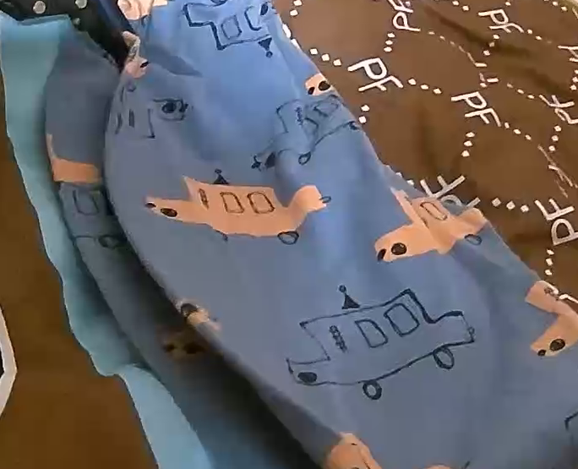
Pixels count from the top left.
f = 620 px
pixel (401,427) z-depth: 22.3 centimeters
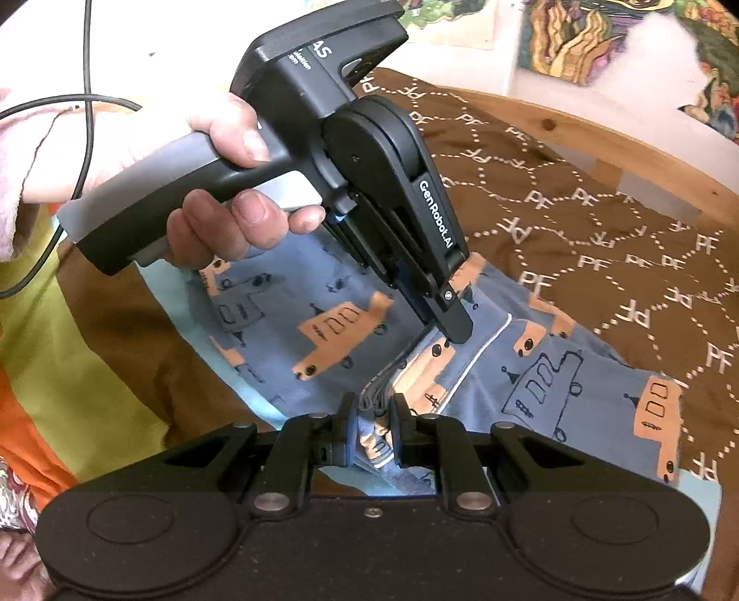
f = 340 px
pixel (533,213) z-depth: 36.4 centimeters
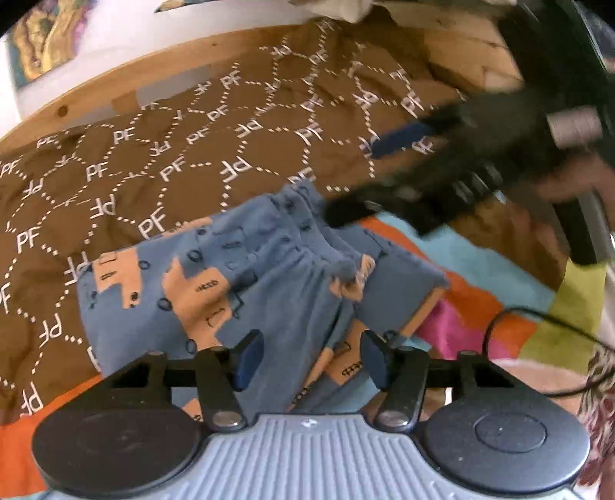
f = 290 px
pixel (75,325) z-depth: 18.1 centimeters
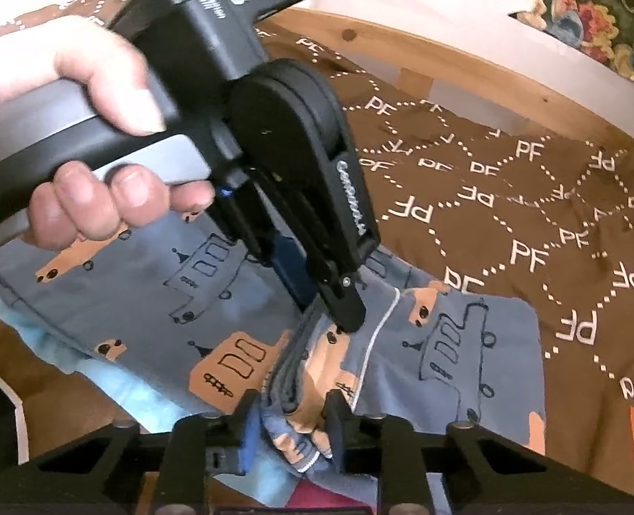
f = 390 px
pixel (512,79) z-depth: 45.4 centimeters
